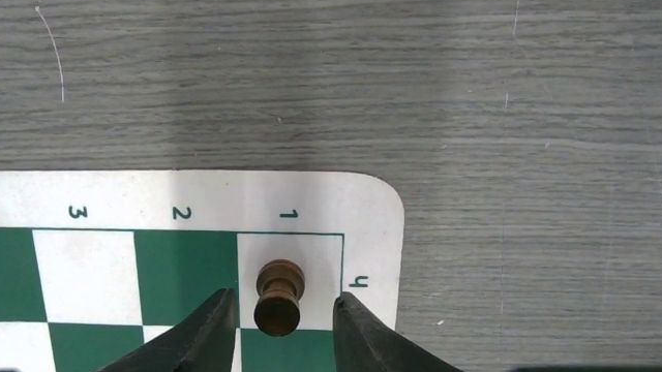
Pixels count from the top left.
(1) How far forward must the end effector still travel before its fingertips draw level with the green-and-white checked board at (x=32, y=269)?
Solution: 17 mm.
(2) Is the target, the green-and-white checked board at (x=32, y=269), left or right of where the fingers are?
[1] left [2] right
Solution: 1
